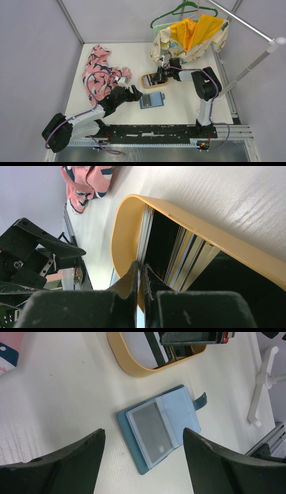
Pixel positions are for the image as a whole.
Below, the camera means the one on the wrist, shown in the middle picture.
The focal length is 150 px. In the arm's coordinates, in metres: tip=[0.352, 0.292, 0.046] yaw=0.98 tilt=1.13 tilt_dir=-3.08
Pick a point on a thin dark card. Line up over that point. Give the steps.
Thin dark card: at (143, 233)
Going straight down, the gripper lands at: (158, 261)
Error right in the picture ≈ -0.013 m
Error up in the picture ≈ 0.031 m
Picture right, in the arm's axes = (cos(yaw), sin(yaw)) = (cos(0.98), sin(0.98)) = (0.557, 0.830)
Picture up, in the arm's axes = (-sin(yaw), cos(yaw)) = (-0.830, 0.557)
Move = error right × picture right + error up × picture up = -0.013 × (0.557, 0.830) + 0.031 × (-0.830, 0.557) = (-0.033, 0.006) m
Target = tip + move = (0.352, 0.292) + (-0.033, 0.006) = (0.319, 0.298) m
Distance to move = √((-0.033)² + 0.006²) = 0.034 m
Already lined up (within 0.02 m)? 0.034 ≥ 0.02, so no
